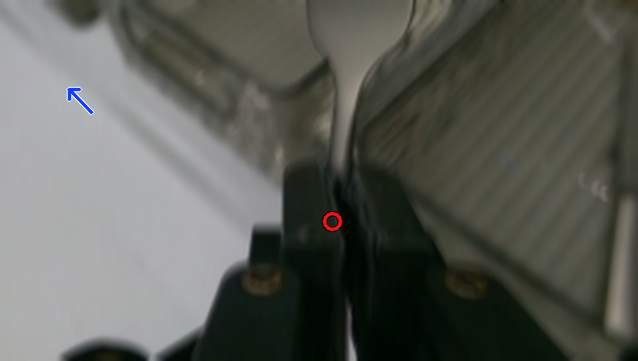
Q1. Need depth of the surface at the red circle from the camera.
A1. Approximately 8.0 cm

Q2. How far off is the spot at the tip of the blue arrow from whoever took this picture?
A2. Approximately 28.7 cm

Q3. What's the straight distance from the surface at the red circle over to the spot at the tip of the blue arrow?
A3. Approximately 26.5 cm

